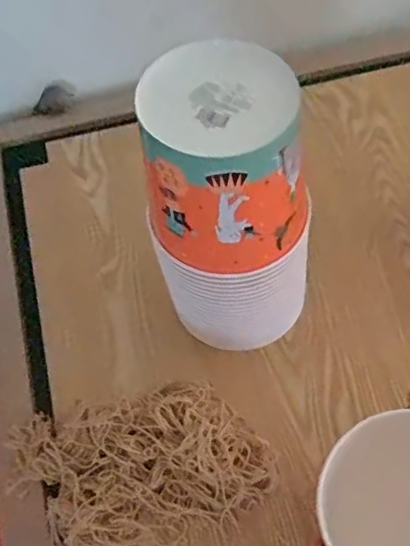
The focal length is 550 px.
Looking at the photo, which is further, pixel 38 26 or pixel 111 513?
pixel 38 26

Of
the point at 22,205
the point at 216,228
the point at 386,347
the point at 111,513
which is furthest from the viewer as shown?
the point at 22,205

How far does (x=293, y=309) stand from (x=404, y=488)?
0.908 ft

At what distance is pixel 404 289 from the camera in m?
0.669

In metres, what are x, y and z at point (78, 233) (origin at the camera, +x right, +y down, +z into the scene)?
(-0.166, -0.044, 0.789)

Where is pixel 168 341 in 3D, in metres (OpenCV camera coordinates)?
(-0.042, 0.087, 0.668)

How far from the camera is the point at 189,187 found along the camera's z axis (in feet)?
1.510

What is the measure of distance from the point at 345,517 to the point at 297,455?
0.518ft

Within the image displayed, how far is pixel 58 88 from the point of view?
3.001ft

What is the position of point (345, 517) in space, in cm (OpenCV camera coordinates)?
(11.7, 20.5, 41.7)

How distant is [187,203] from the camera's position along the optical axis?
476mm

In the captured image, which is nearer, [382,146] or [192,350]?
[192,350]

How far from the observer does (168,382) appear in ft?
2.089

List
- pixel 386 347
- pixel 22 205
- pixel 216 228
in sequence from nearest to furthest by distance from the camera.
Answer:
pixel 216 228, pixel 386 347, pixel 22 205

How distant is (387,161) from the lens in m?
0.792

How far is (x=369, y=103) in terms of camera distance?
853 mm

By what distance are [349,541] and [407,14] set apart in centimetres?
61.6

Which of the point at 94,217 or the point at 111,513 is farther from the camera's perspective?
the point at 94,217

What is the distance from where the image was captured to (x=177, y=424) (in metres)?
0.574

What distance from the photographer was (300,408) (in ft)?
2.002

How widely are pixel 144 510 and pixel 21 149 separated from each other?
57.3 cm

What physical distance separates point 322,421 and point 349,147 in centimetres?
41.4

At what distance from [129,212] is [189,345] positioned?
0.698ft
